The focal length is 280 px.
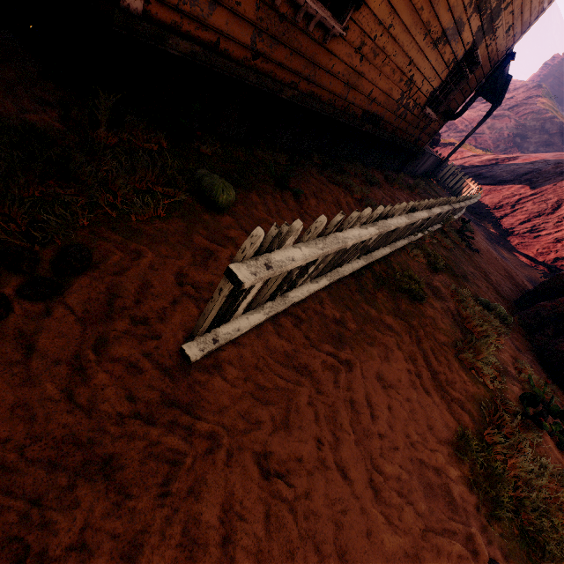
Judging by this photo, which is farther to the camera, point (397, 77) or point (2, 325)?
point (397, 77)

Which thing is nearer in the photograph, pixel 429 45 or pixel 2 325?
pixel 2 325

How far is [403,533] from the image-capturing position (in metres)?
1.75

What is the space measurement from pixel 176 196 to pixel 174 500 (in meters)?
2.40

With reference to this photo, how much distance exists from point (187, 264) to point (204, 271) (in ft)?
0.49

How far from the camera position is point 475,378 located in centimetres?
341

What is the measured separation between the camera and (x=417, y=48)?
5.28 meters

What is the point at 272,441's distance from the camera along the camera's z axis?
1.74 m

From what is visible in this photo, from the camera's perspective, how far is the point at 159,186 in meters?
2.74

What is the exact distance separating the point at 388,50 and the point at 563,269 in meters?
10.6

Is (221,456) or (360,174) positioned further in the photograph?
(360,174)

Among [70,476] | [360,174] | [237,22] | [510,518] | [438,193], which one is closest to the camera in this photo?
[70,476]

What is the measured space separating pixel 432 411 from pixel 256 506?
6.34ft

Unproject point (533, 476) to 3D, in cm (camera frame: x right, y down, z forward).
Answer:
(222, 171, 248)

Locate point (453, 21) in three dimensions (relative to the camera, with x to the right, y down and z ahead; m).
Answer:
(3.24, -4.92, 5.33)

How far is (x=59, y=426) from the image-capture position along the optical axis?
1.29 m

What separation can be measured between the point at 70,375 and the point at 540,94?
5725cm

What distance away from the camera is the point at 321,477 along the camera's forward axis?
1.73 m

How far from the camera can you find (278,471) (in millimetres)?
1645

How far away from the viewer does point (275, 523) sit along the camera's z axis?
145cm

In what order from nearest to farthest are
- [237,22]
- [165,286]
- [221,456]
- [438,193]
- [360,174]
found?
[221,456], [165,286], [237,22], [360,174], [438,193]

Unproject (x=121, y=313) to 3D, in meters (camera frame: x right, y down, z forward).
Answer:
(-1.00, 0.20, 1.76)

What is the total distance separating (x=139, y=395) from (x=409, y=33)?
6.57 metres
